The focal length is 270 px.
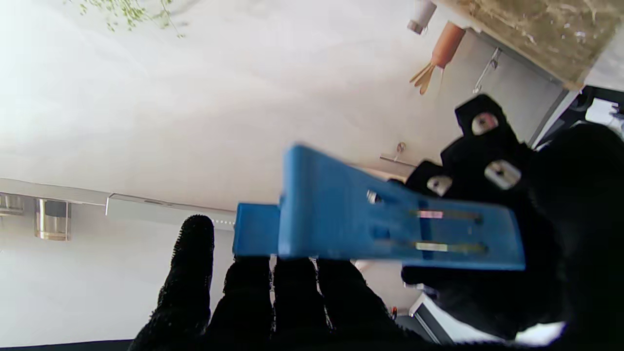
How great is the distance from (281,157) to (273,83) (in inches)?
7.22

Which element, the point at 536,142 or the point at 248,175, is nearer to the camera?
the point at 248,175

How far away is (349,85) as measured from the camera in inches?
25.92

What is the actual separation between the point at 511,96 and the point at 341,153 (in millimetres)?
558

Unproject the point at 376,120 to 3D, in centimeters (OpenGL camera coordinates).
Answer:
(19.8, 14.6, -72.0)

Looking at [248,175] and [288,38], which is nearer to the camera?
[288,38]

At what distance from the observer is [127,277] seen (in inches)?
28.45

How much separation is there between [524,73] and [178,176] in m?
1.005

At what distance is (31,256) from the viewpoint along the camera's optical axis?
622 millimetres

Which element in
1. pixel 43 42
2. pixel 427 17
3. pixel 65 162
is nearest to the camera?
pixel 43 42

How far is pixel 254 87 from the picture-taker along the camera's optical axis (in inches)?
23.65

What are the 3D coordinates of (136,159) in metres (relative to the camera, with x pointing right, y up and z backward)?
(-0.375, 0.034, -0.598)

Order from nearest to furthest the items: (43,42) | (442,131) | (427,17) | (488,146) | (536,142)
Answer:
1. (488,146)
2. (43,42)
3. (427,17)
4. (442,131)
5. (536,142)

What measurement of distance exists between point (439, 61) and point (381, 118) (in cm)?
20.8

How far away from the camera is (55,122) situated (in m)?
0.518

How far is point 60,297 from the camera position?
0.692 m

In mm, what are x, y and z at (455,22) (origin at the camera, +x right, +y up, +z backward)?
(382, 382, -663)

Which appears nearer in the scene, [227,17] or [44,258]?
[227,17]

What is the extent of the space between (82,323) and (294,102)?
86.4 centimetres

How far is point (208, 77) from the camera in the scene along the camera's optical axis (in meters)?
0.566

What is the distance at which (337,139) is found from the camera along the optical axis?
0.713 metres

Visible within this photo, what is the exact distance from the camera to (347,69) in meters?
0.640

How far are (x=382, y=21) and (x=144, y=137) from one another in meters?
0.599
